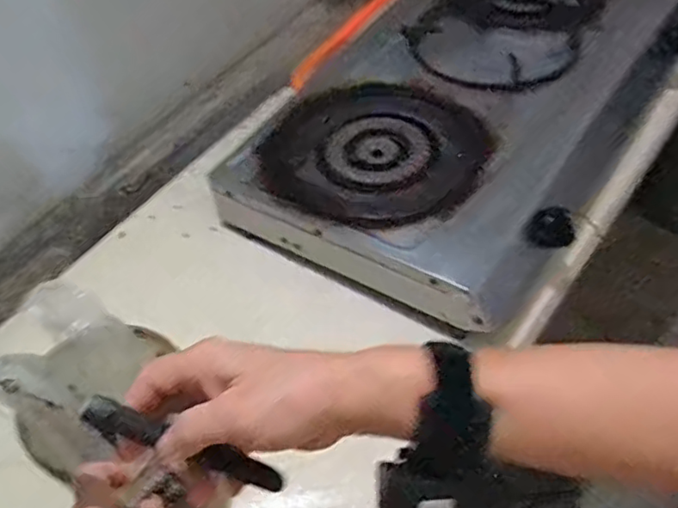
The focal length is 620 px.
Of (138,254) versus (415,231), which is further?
(138,254)

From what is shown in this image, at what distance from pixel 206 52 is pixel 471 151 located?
0.51m

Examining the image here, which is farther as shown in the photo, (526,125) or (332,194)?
(526,125)

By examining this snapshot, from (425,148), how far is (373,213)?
0.12 metres

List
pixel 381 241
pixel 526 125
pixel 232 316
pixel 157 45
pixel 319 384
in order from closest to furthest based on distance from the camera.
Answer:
1. pixel 319 384
2. pixel 381 241
3. pixel 232 316
4. pixel 526 125
5. pixel 157 45

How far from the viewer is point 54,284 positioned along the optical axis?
0.42 m

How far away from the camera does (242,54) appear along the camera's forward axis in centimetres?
108.6

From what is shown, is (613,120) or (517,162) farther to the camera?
(613,120)

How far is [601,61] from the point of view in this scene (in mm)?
986

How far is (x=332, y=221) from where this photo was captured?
2.269 feet

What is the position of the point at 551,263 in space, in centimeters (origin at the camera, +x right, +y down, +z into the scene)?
(24.9, 1.6, 75.2)

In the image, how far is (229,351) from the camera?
1.000ft

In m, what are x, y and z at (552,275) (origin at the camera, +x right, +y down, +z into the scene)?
(0.249, 0.030, 0.746)

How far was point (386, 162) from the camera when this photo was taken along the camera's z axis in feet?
2.49

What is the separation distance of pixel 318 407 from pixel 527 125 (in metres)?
0.63

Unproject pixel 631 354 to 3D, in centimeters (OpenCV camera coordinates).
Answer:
(14.0, 5.0, 30.2)

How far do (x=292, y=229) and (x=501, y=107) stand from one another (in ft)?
1.04

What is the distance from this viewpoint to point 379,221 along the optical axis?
694mm

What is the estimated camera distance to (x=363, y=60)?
35.38 inches

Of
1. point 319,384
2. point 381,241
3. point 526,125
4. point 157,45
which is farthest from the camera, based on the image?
point 157,45

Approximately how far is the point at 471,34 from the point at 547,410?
30.10 inches

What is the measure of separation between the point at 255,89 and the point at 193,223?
0.40 m

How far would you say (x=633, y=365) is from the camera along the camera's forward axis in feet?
0.97
